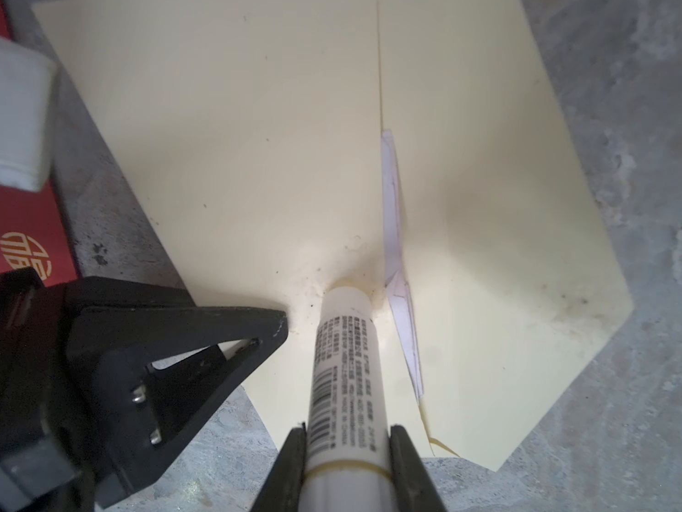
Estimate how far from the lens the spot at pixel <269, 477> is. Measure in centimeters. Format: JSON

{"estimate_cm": 7.0}

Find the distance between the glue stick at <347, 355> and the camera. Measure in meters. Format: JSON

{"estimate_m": 0.098}

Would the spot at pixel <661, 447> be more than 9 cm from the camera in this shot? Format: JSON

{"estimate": true}

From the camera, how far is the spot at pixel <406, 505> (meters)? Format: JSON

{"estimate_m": 0.061}

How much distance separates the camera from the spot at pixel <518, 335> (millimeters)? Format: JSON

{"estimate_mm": 136}

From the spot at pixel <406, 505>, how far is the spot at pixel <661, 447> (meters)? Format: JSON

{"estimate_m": 0.184}

